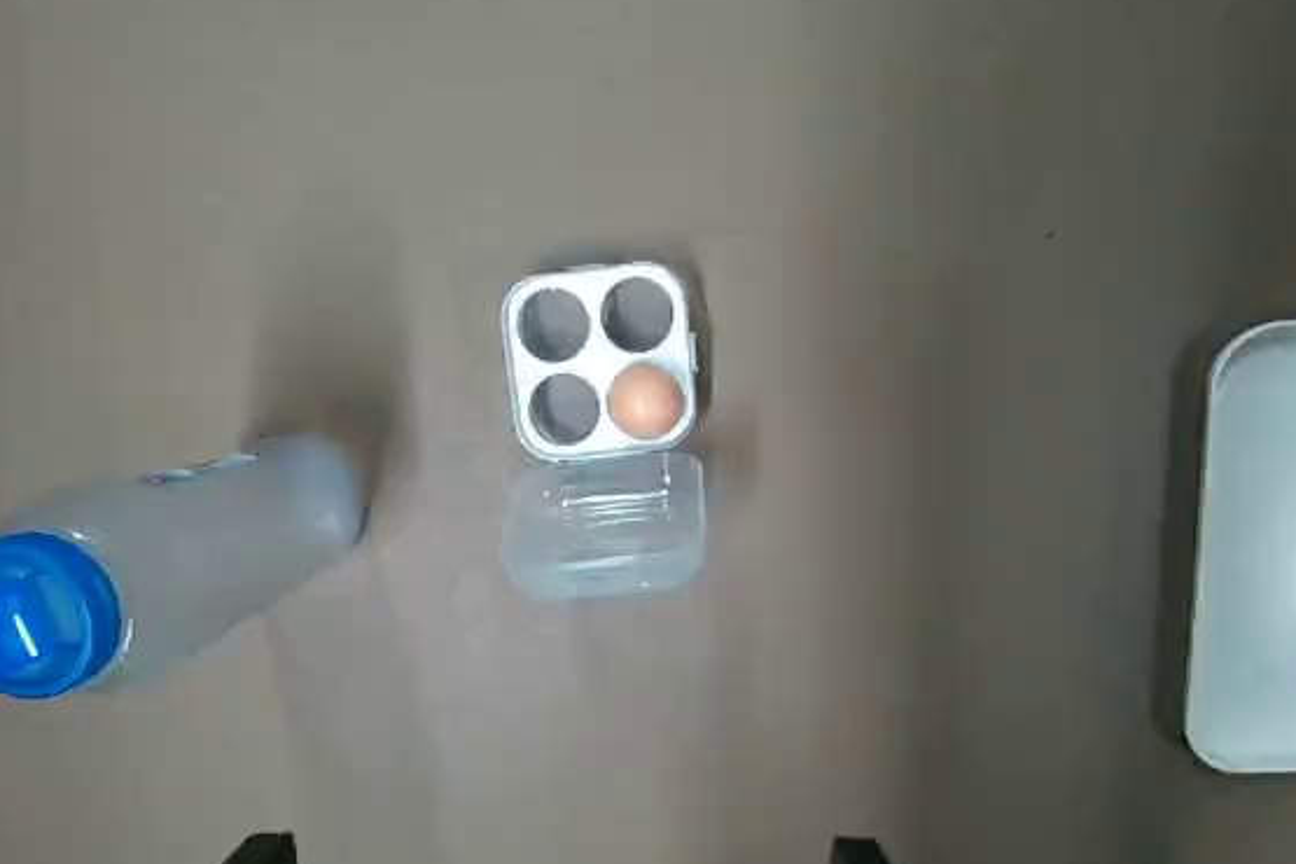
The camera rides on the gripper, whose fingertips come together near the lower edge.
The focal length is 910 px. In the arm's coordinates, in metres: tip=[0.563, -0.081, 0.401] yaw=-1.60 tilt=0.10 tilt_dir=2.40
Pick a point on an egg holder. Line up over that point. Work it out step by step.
Egg holder: pixel (605, 521)
Spot straight below the gripper: (650, 544)
Gap right in the image ≈ -0.030 m
Gap up in the image ≈ -0.005 m, ignoring height (the point only appears above the landing spot because of the viewpoint)
Image right, in the arm's axes = (cos(yaw), sin(yaw)) = (cos(-1.60), sin(-1.60)) = (-0.029, -1.000)
Image up, in the arm's axes = (-sin(yaw), cos(yaw)) = (1.000, -0.029)
Move = gap right × image right + gap up × image up = -0.030 × (-0.029, -1.000) + (-0.005) × (1.000, -0.029) = (-0.004, 0.030) m
New position = tip + move = (0.563, -0.081) + (-0.004, 0.030) = (0.559, -0.051) m
Distance to move = √((-0.004)² + 0.030²) = 0.030 m
Lined up to begin with (within 0.02 m)? 0.030 ≥ 0.02, so no
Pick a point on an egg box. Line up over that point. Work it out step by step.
Egg box: pixel (580, 323)
Spot straight below the gripper: (650, 544)
Gap right in the image ≈ -0.046 m
Gap up in the image ≈ 0.107 m
Image right, in the arm's axes = (cos(yaw), sin(yaw)) = (cos(-1.60), sin(-1.60)) = (-0.029, -1.000)
Image up, in the arm's axes = (-sin(yaw), cos(yaw)) = (1.000, -0.029)
Move = gap right × image right + gap up × image up = -0.046 × (-0.029, -1.000) + 0.107 × (1.000, -0.029) = (0.108, 0.043) m
New position = tip + move = (0.563, -0.081) + (0.108, 0.043) = (0.671, -0.038) m
Distance to move = √(0.108² + 0.043²) = 0.116 m
Lined up to begin with (within 0.02 m)? 0.116 ≥ 0.02, so no
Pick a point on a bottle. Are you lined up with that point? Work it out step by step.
Bottle: pixel (103, 580)
Spot straight below the gripper: (650, 544)
Gap right in the image ≈ -0.201 m
Gap up in the image ≈ 0.004 m
Image right, in the arm's axes = (cos(yaw), sin(yaw)) = (cos(-1.60), sin(-1.60)) = (-0.029, -1.000)
Image up, in the arm's axes = (-sin(yaw), cos(yaw)) = (1.000, -0.029)
Move = gap right × image right + gap up × image up = -0.201 × (-0.029, -1.000) + 0.004 × (1.000, -0.029) = (0.010, 0.201) m
New position = tip + move = (0.563, -0.081) + (0.010, 0.201) = (0.573, 0.120) m
Distance to move = √(0.010² + 0.201²) = 0.201 m
Lined up (within 0.02 m)? 0.201 ≥ 0.02, so no
